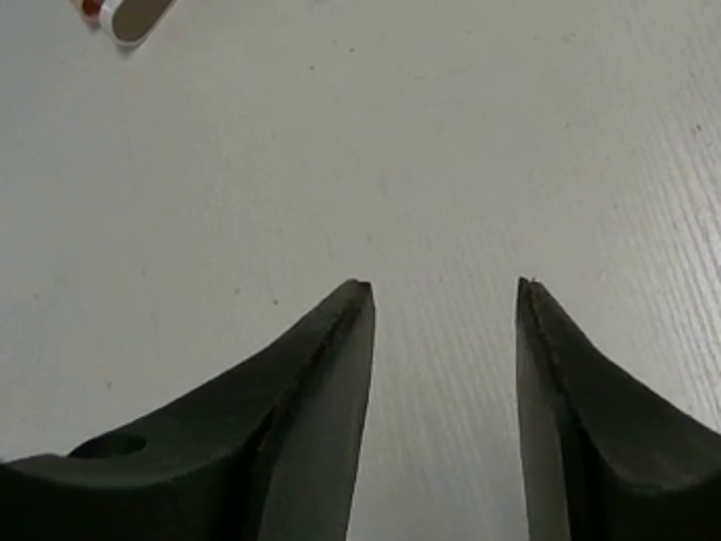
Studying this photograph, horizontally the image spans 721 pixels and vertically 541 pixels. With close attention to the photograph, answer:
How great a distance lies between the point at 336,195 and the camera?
0.36 m

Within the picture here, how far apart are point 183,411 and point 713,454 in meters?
0.06

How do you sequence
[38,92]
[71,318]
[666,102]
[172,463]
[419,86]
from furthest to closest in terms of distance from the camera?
1. [38,92]
2. [71,318]
3. [419,86]
4. [666,102]
5. [172,463]

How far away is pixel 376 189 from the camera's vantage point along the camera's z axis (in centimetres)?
35.4

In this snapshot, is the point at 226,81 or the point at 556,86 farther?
the point at 226,81

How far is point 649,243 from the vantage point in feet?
1.01

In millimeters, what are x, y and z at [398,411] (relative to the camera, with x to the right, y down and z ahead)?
(16, 55, 327)

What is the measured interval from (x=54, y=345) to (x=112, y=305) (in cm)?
3.2

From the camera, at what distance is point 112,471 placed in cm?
6.9

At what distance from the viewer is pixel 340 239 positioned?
1.161ft

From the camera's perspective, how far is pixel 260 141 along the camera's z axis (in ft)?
1.25

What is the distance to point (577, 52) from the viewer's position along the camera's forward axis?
1.101 ft

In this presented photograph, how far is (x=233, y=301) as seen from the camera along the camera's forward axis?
1.197 ft

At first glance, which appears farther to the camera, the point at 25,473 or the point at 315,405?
the point at 315,405

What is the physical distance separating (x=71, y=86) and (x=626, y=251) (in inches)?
11.36

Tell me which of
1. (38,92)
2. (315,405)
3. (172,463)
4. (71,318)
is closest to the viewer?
(172,463)

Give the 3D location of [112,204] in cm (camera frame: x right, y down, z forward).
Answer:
(-11.5, -3.2, 40.0)

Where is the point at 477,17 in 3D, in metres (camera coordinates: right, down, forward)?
(0.052, -0.114, 0.356)

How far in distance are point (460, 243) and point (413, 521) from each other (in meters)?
0.11

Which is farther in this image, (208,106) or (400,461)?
(208,106)

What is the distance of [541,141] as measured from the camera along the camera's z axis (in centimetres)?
33.2

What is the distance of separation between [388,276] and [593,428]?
0.856 ft

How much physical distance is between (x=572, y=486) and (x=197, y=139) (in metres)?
0.33
